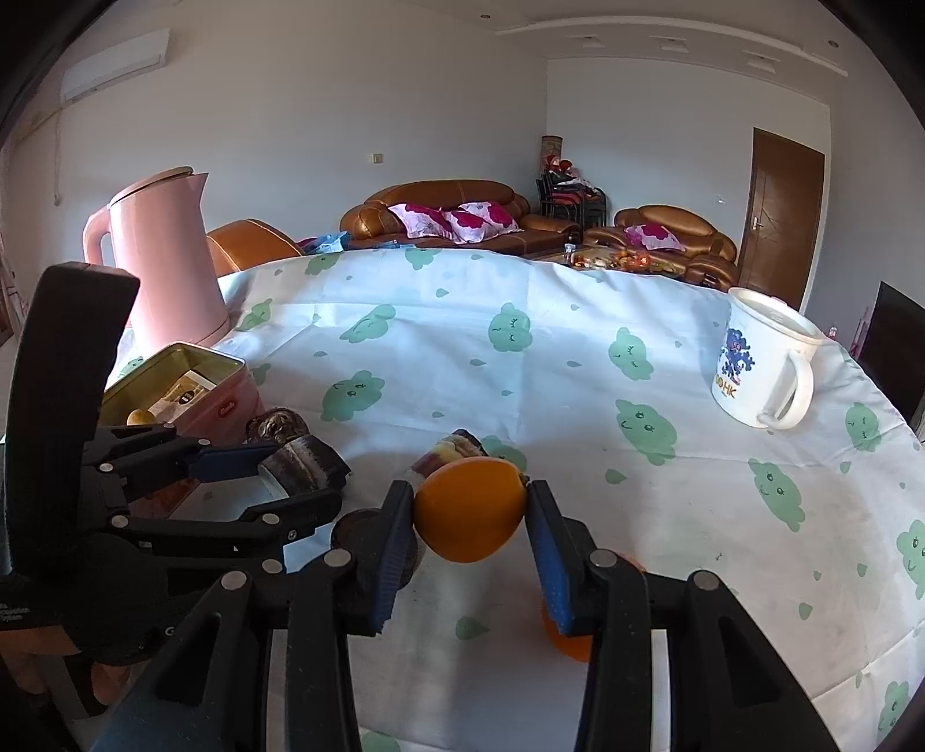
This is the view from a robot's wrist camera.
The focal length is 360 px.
> Looking at the picture, what's the actual width of the orange at (x=470, y=505) (mm)?
39 millimetres
> Which is farther away in this picture, the white mug or the orange at (x=470, y=505)?
the white mug
